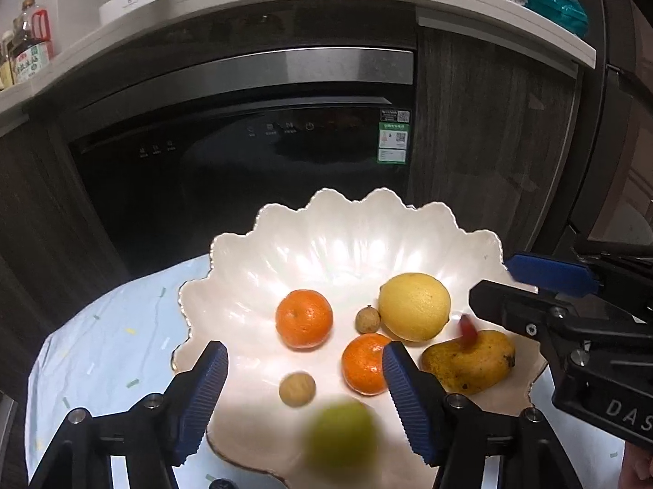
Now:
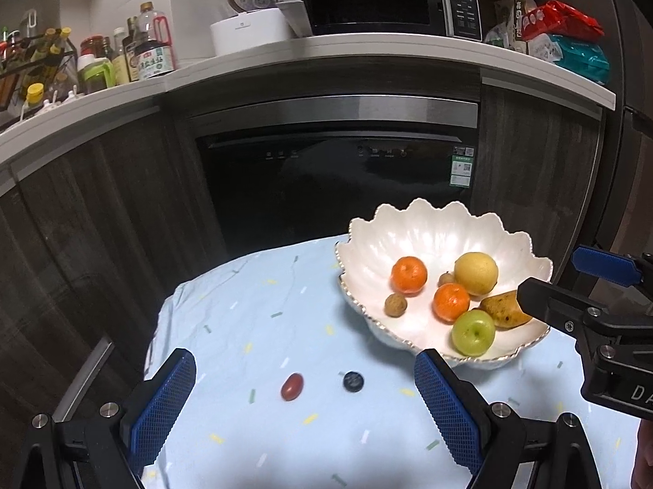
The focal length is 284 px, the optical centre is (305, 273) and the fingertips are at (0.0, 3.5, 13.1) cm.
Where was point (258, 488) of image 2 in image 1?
out of view
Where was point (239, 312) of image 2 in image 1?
[95, 380]
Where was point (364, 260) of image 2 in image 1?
[237, 296]
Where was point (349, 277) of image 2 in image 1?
[204, 333]
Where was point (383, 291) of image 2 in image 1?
[266, 343]
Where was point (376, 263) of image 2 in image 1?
[259, 296]
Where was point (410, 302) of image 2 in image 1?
[307, 361]
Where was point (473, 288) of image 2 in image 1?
[410, 333]
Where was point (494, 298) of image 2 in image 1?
[444, 347]
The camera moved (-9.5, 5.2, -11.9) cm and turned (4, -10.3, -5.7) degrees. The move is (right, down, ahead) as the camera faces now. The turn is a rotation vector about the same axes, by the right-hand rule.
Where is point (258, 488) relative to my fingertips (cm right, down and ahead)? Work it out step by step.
In image 1: out of view, so can't triangulate
Depth by eye ≈ 19.1 cm
Right of the camera ≈ -4.1 cm
Down from the camera ≈ 18.6 cm
From the fingertips = (right, down, depth) − fingertips = (-4.1, 18.6, 19.1) − (0.0, 3.5, 13.1) = (-4.1, 15.1, 6.0) cm
Between the fingers? no
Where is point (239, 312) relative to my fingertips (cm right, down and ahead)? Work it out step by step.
In image 1: (95, 380)
Lens distortion: too large to triangulate
Depth by eye ≈ 36.0 cm
Right of the camera ≈ -8.6 cm
Down from the camera ≈ 5.2 cm
From the fingertips = (right, down, depth) − fingertips = (-8.6, 5.2, 36.0) − (0.0, 3.5, 13.1) = (-8.6, 1.7, 22.9) cm
Between the fingers? no
